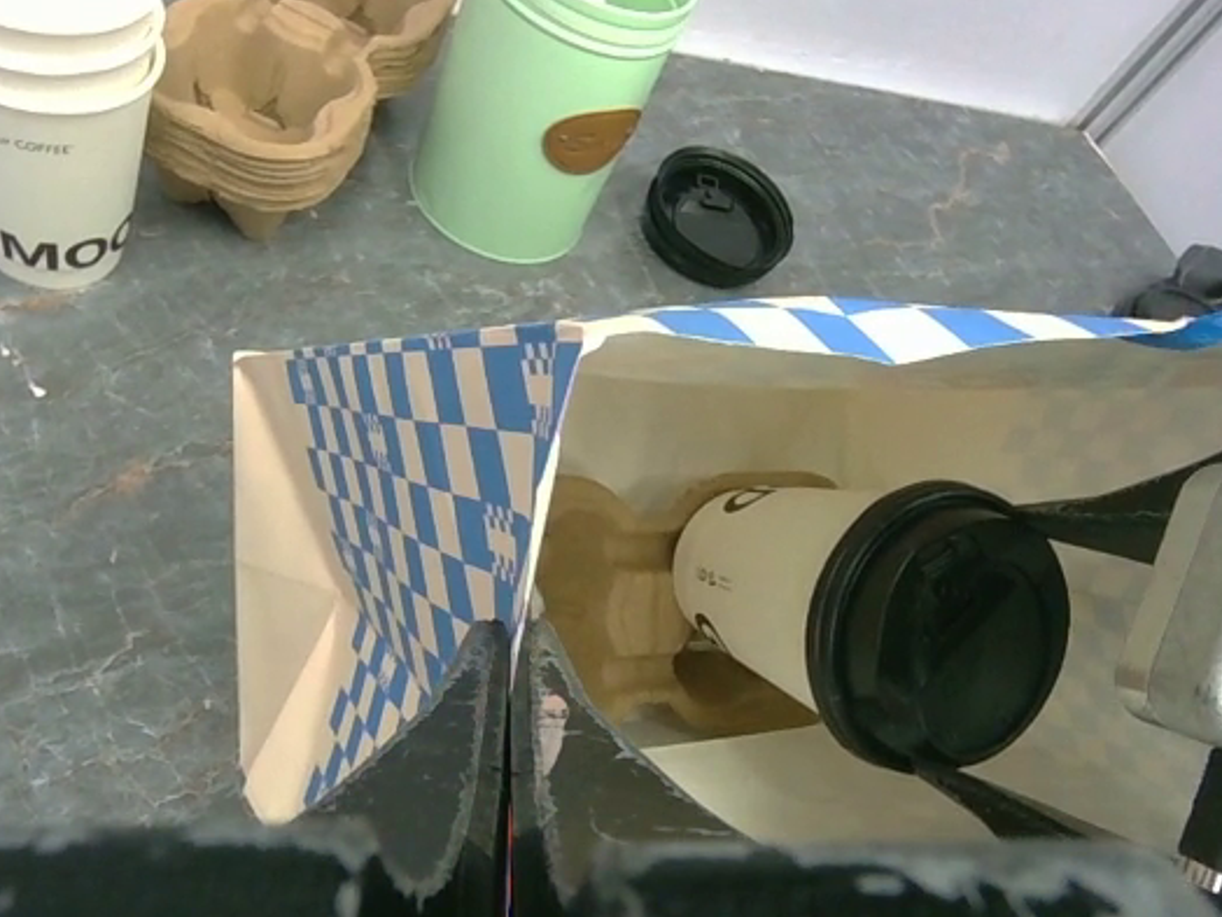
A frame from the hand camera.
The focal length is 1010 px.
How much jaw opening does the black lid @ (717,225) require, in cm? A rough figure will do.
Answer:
The black lid @ (717,225) is approximately 9 cm in width.
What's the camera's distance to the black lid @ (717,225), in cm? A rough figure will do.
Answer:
Measured from the camera, the black lid @ (717,225) is 62 cm away.
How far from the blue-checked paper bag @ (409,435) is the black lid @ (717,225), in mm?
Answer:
Going straight from the black lid @ (717,225) to the blue-checked paper bag @ (409,435) covers 483 mm.
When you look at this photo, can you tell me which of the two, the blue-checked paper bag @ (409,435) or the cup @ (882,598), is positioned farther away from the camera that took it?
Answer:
From the camera's viewpoint, the farther of the blue-checked paper bag @ (409,435) and the cup @ (882,598) is the cup.
